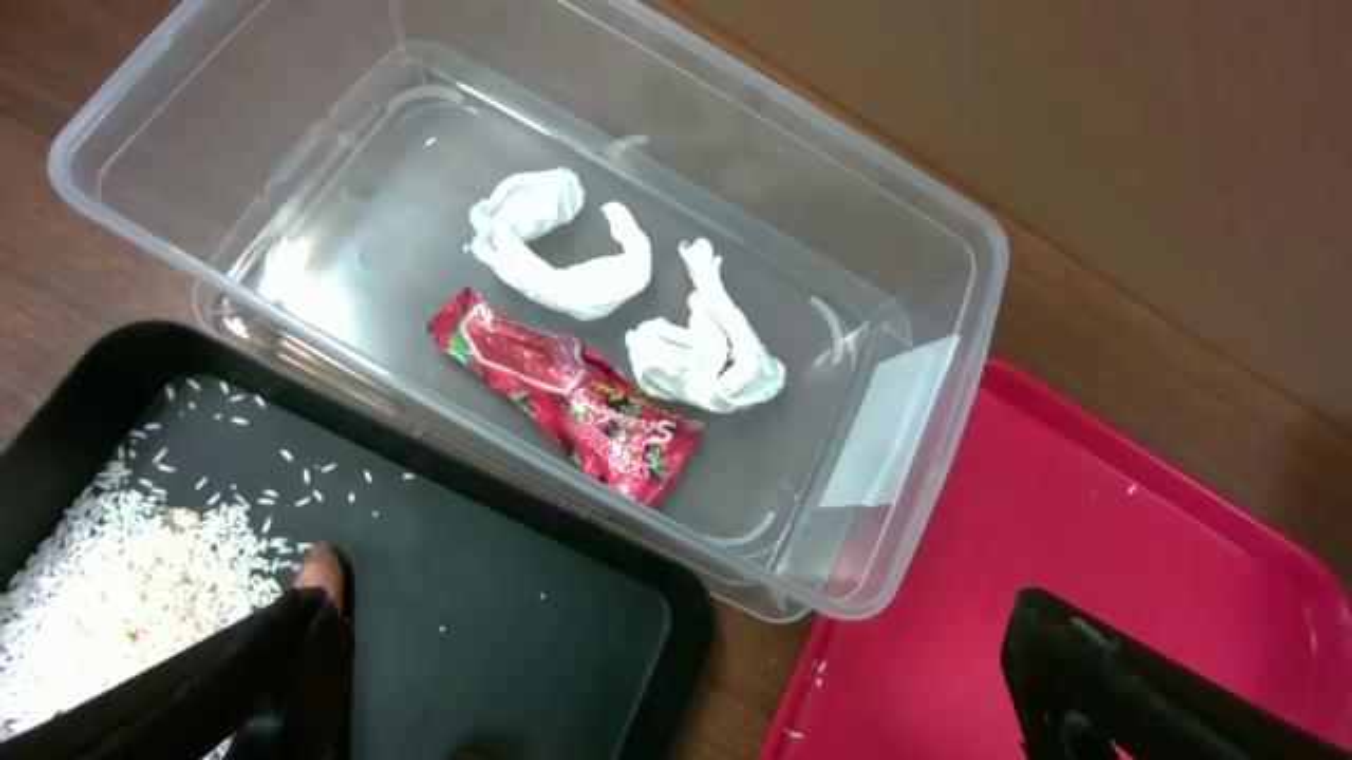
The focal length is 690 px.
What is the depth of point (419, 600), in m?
0.298
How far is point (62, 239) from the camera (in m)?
0.310
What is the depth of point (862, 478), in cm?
29.4
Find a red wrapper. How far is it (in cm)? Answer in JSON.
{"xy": [630, 442], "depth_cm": 32.2}
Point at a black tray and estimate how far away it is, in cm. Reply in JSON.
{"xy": [537, 625], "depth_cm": 30.6}
